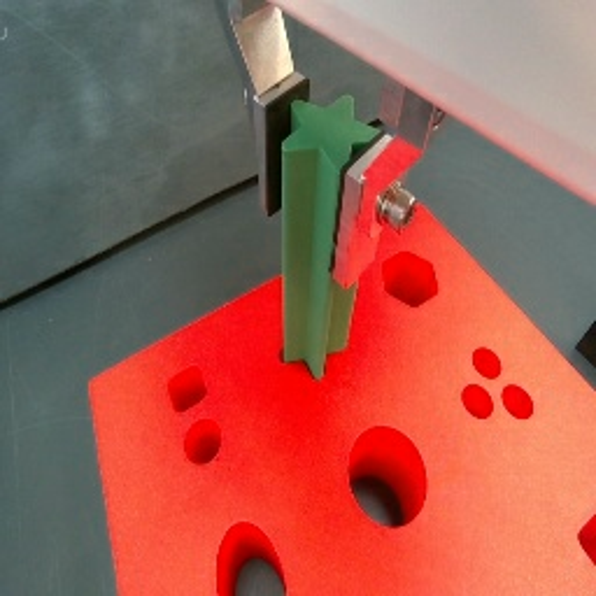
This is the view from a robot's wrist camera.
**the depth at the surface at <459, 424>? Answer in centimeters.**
17.6 cm.

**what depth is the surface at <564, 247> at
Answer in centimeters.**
30.4 cm.

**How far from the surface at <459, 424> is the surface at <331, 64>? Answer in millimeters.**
319 mm.

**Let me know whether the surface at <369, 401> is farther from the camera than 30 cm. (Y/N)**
N.

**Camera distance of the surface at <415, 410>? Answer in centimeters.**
18.0 cm.

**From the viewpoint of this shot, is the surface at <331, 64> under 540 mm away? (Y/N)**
Y.

